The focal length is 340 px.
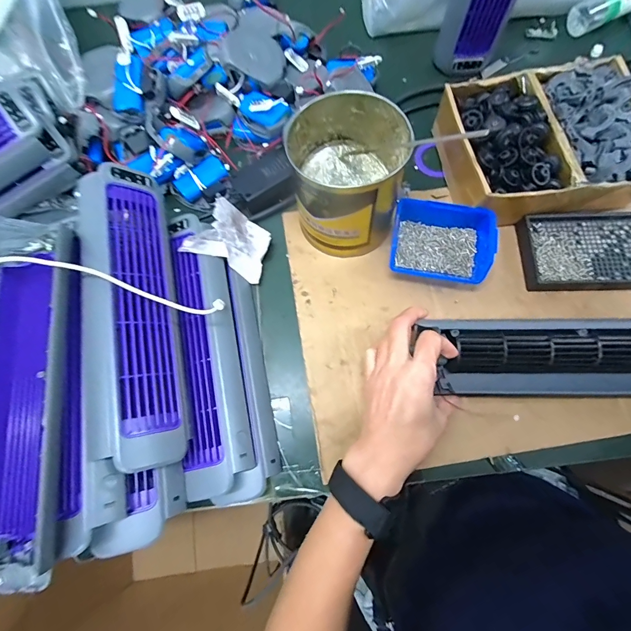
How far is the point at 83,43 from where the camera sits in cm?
47.8

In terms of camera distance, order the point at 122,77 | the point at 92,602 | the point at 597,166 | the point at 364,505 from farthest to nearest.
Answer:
the point at 92,602
the point at 122,77
the point at 597,166
the point at 364,505

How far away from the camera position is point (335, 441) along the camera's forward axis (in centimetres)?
35.4

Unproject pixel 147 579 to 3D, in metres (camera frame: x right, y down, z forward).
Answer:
(-0.438, 0.688, 0.877)

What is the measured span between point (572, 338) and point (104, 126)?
59.5 cm

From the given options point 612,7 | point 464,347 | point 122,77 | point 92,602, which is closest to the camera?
point 464,347

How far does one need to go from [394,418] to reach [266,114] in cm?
39.0

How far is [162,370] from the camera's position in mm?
306

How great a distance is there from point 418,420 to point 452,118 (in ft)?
1.168

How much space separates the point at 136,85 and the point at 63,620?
1018 mm

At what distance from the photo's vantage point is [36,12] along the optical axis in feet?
1.395

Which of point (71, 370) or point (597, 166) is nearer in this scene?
point (71, 370)

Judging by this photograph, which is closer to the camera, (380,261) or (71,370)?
(71,370)

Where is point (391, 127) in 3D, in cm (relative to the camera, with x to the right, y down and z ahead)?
(7.9, -19.8, 35.3)

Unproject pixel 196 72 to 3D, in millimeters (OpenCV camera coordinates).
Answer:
(-153, -313, 433)

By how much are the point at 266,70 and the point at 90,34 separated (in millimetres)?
270

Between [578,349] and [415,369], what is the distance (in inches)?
6.75

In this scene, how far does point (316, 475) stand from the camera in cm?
35.1

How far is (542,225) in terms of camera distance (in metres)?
0.404

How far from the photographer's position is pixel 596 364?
0.323 metres

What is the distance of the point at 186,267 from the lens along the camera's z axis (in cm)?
36.7

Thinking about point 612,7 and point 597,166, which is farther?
point 612,7

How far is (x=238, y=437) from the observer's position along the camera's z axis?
0.323 m
